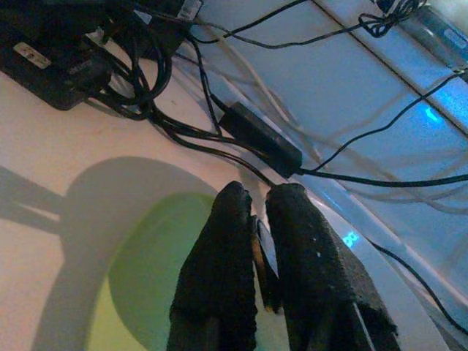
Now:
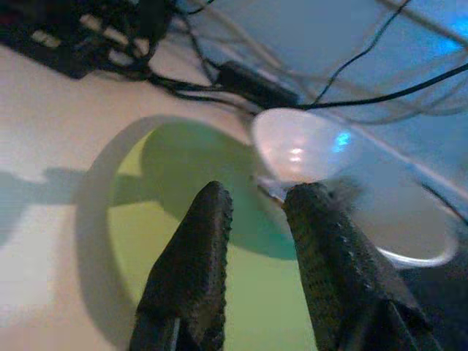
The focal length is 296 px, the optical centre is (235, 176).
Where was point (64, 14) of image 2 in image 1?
[64, 31]
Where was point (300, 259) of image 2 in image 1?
on the gripper
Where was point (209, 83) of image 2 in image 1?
[211, 125]
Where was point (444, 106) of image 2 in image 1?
[447, 199]
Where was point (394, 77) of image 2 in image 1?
[404, 160]
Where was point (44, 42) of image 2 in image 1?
[28, 58]
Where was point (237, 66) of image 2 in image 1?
[243, 110]
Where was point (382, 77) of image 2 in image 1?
[392, 156]
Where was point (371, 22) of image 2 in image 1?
[393, 101]
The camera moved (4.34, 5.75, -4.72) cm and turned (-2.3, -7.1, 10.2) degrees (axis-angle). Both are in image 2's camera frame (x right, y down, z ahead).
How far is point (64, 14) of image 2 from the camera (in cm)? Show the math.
Match in image 1: (64, 31)
Lens distortion: small
Corrected for the turn = (64, 31) rotated by (2.3, 7.1, -10.2) degrees = (85, 54)
Shift in y = 54 - 14 = 40 px
Pixels from centre = 54 - 176 = -122 px
Depth = (focal length × move down - pixels from centre × move ahead) / shift = (296 × 5.75 - (-122) × (-4.72)) / 40 = (1702 - 575.84) / 40 = 1126.16 / 40 = 28.2 cm
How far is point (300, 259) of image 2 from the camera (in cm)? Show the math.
Match in image 1: it moves with the camera, so can't triangulate
Estimated depth ≈ 8.5 cm
